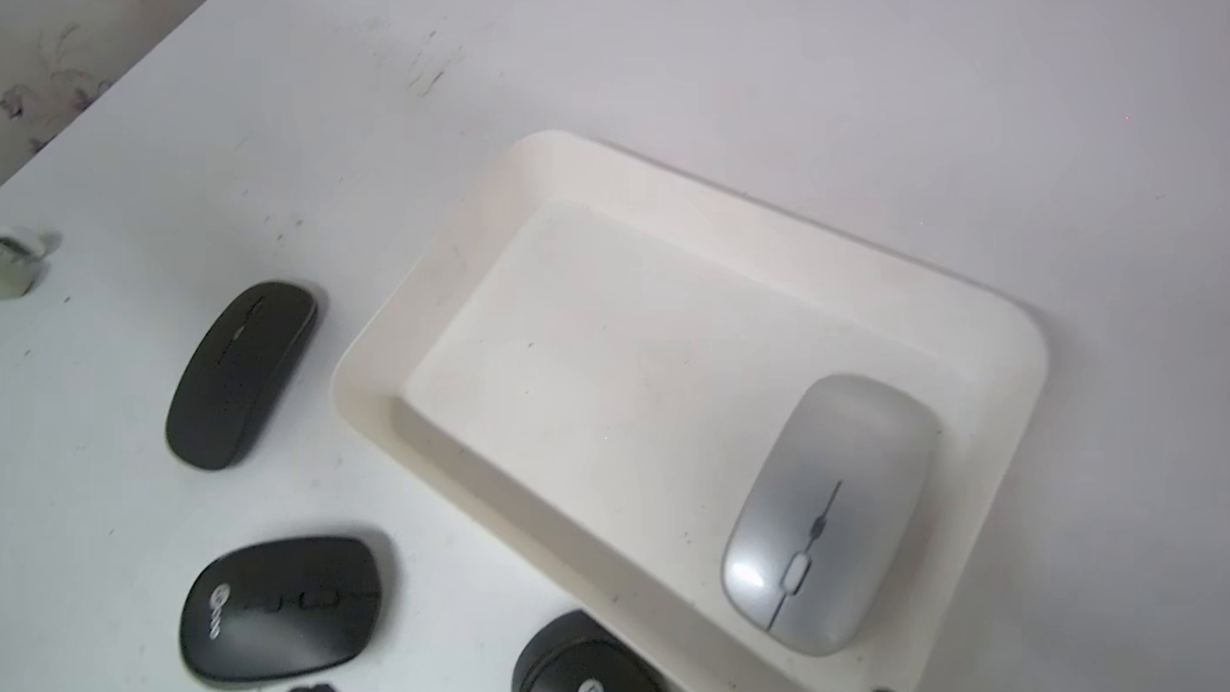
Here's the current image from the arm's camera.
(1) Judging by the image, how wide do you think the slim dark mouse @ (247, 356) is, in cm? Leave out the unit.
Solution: 5.6
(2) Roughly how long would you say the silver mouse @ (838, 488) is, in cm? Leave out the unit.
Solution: 11.6
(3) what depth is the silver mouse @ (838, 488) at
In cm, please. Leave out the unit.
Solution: 24.3
